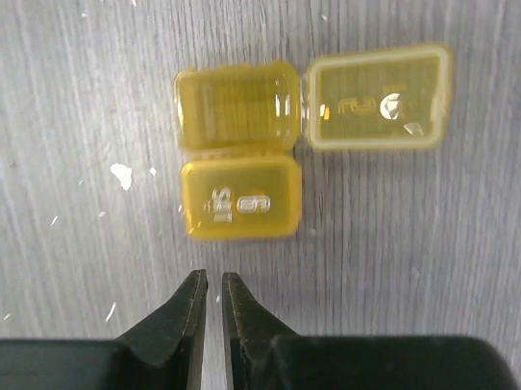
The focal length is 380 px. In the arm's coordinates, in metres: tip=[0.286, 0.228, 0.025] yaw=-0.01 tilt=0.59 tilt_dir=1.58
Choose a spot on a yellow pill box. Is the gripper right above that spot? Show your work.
Yellow pill box: at (237, 197)
Spot straight below the gripper: (214, 265)
Gap right in the image ≈ 0.010 m
Gap up in the image ≈ 0.035 m
Image right, in the arm's axes = (cos(yaw), sin(yaw)) = (cos(-0.01), sin(-0.01)) = (1.000, -0.010)
Image up, in the arm's axes = (-sin(yaw), cos(yaw)) = (0.010, 1.000)
Move = gap right · image right + gap up · image up = 0.010 · (1.000, -0.010) + 0.035 · (0.010, 1.000) = (0.010, 0.035) m
New position = tip + move = (0.286, 0.228) + (0.010, 0.035) = (0.296, 0.263) m
Length of the move = √(0.010² + 0.035²) = 0.036 m
Lined up (within 0.02 m)? 0.036 ≥ 0.02, so no
